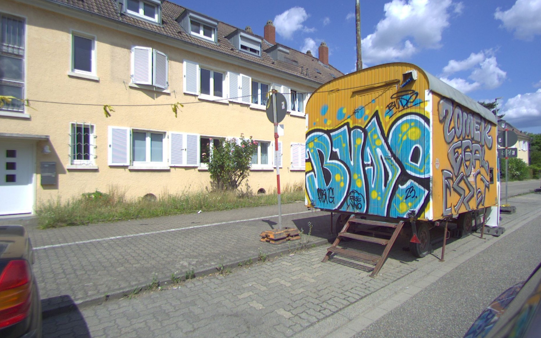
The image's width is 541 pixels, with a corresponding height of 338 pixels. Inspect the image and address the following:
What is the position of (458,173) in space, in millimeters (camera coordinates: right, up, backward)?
(3278, -68, -5051)

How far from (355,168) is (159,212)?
5915mm

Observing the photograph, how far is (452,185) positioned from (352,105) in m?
2.06

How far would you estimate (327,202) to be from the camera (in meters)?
5.59

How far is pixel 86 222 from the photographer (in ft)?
23.2

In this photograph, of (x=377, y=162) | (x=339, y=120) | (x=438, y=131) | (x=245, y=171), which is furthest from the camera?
(x=245, y=171)

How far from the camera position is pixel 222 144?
1123 centimetres

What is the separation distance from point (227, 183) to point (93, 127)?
16.3 ft

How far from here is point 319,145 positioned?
5.71 m

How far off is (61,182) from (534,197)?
21463 mm

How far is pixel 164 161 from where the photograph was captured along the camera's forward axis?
1120cm

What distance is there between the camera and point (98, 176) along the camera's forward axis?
9.58m

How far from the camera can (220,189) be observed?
12443 mm

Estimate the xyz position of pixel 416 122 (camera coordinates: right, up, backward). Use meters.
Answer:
(2.19, 0.67, -4.34)

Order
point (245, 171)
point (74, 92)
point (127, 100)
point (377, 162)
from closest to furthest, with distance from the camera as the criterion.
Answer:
point (377, 162), point (74, 92), point (127, 100), point (245, 171)

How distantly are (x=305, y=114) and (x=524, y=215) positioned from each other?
27.7 ft

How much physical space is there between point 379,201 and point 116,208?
285 inches

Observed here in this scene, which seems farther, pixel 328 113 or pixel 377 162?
pixel 328 113

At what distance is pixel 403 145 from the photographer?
14.7 feet

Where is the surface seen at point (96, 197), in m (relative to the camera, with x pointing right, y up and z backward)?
(-5.73, -0.90, -9.37)

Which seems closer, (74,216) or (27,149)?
(74,216)

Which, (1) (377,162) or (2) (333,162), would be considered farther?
(2) (333,162)

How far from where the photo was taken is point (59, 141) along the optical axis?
8883mm
